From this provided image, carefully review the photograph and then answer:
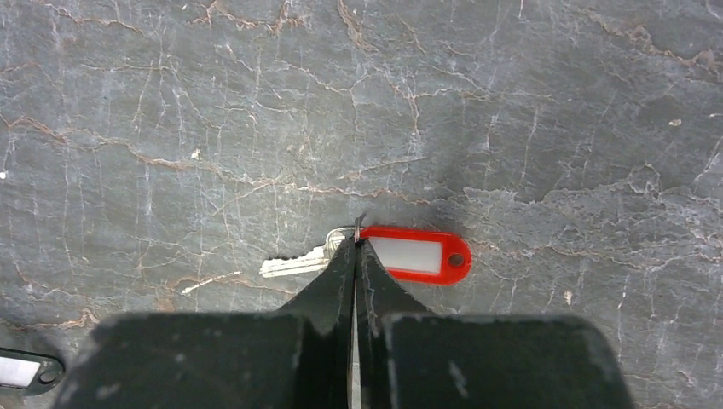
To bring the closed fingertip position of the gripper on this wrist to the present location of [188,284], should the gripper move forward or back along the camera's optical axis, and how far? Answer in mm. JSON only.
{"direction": "forward", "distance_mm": 24}

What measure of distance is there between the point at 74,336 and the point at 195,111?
13.6 centimetres

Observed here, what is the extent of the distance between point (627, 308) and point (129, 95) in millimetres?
229

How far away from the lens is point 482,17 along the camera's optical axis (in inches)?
5.40

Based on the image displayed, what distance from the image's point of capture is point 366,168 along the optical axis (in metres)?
0.152

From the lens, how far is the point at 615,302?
145 mm

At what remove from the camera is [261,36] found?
0.151 metres

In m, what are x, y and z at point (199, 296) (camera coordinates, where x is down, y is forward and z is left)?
(0.043, 0.174, 0.076)

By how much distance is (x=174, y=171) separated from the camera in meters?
0.166

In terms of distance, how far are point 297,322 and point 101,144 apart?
0.182m

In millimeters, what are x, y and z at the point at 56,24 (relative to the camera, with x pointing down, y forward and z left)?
(-82, 164, 136)

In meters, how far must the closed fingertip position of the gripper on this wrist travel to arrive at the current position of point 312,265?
0.025

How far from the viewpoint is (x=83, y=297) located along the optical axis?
185 mm

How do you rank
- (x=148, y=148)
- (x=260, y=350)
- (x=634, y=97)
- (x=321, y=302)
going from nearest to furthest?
(x=260, y=350)
(x=321, y=302)
(x=634, y=97)
(x=148, y=148)

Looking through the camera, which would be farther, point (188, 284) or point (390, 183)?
point (188, 284)

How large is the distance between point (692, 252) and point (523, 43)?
0.333 feet

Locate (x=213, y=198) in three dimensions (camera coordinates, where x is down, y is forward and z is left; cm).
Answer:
(-0.3, 16.5, 6.6)

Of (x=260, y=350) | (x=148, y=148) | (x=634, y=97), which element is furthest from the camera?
(x=148, y=148)

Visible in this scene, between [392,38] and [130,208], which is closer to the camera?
[392,38]

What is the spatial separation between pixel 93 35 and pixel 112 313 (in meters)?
0.132

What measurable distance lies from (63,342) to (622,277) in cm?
26.6

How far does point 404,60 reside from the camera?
0.144 m

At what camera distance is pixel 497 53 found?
0.138m

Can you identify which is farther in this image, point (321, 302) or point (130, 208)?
point (130, 208)

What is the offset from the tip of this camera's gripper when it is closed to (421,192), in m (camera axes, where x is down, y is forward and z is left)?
(-0.022, 0.001, -0.027)

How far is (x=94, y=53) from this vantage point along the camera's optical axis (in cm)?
16.4

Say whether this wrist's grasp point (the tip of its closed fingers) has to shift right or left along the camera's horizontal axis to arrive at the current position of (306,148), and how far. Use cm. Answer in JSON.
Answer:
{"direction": "left", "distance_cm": 2.1}
